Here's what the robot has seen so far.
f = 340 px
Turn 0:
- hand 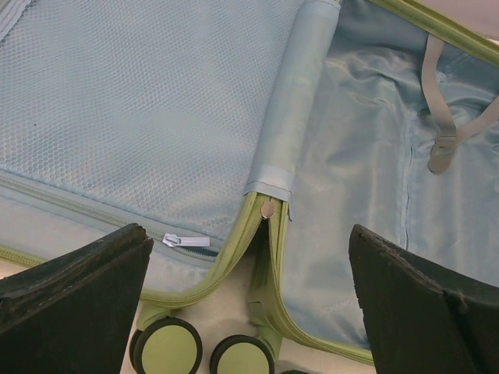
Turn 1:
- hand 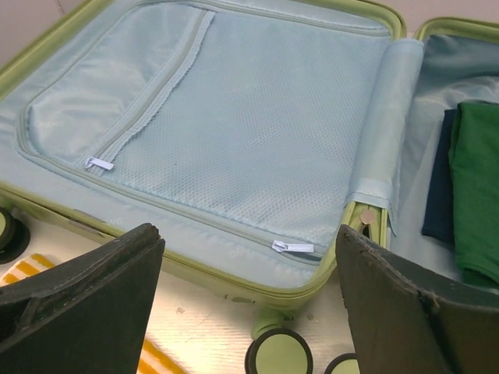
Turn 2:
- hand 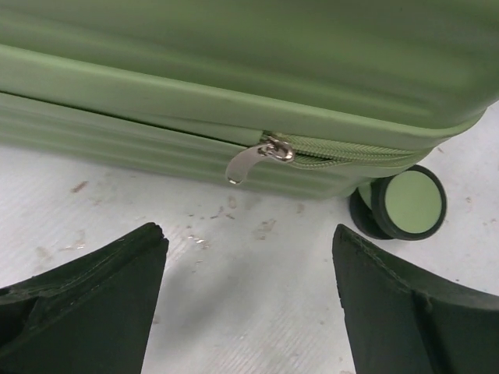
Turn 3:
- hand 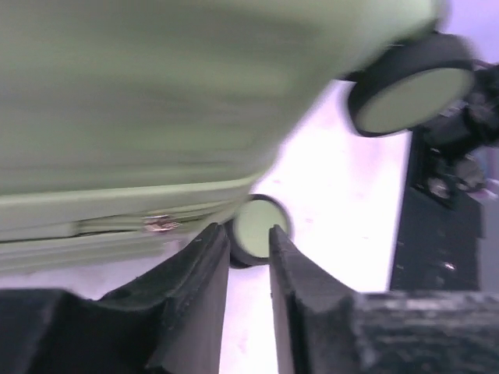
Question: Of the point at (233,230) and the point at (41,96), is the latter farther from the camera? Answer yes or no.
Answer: No.

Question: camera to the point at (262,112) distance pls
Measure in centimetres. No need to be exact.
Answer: 11

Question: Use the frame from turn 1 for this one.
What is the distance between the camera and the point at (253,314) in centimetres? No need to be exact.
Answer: 35

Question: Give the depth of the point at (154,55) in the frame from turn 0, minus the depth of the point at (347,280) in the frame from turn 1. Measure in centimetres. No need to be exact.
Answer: 20

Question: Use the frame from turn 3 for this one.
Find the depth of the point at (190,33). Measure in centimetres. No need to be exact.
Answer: 8

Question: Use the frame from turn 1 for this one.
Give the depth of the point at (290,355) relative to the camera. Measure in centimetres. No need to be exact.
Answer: 29

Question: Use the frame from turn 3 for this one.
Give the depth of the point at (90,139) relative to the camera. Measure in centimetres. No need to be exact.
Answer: 9

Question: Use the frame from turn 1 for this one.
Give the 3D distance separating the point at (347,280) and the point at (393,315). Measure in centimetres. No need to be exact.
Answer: 4

